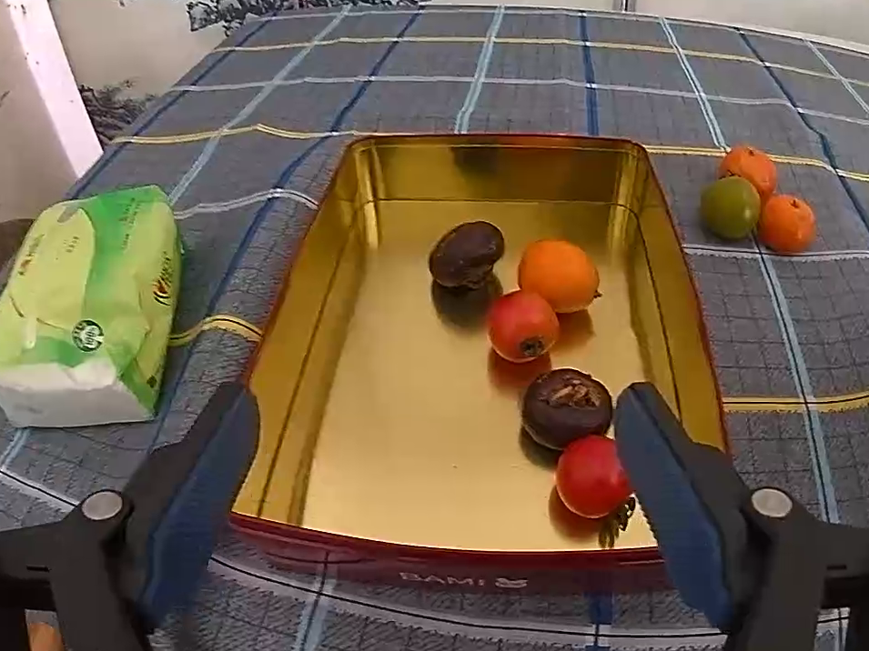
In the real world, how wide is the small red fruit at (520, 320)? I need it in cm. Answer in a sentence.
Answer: The small red fruit at (520, 320) measures 3.2 centimetres across.
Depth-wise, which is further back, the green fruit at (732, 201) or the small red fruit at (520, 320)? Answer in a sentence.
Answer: Between the green fruit at (732, 201) and the small red fruit at (520, 320), the one lying at greater depth is the green fruit.
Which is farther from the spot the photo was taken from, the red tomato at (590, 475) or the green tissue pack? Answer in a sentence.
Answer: Given the red tomato at (590, 475) and the green tissue pack, the farther one from the lens is the green tissue pack.
